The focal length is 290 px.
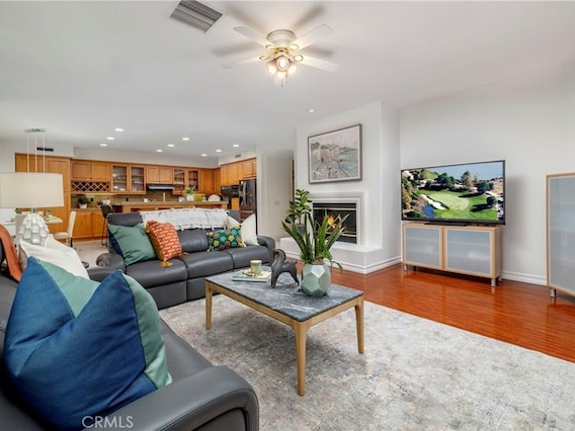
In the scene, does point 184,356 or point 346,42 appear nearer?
point 184,356

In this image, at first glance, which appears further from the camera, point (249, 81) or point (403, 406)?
point (249, 81)

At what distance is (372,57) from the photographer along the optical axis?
2986 mm

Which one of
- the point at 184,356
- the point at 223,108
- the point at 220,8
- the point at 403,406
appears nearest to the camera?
the point at 184,356

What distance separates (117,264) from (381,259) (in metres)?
3.60

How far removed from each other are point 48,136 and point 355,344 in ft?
23.8

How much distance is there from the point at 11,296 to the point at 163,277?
68.6 inches

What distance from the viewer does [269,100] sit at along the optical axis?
4210 mm

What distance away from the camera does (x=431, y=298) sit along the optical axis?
319 centimetres

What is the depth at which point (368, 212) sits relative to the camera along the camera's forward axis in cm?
466

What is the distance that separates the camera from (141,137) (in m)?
6.24

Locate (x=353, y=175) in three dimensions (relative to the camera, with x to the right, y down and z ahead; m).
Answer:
(1.09, -0.66, 4.79)

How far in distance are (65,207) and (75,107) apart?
379 cm

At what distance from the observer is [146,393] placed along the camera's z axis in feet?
2.51

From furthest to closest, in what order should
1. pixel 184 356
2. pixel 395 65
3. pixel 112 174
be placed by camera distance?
pixel 112 174 → pixel 395 65 → pixel 184 356

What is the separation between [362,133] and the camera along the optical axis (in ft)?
15.3

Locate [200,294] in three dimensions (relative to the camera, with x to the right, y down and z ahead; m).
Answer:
(-0.95, 0.87, 3.14)

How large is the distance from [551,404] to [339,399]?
3.66 ft

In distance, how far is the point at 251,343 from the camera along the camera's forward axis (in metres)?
2.19

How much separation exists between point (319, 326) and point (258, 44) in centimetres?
257

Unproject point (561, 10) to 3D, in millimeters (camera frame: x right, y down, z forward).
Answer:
(2130, -1597, 2313)

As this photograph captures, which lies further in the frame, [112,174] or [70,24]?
[112,174]

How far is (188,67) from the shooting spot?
309 cm
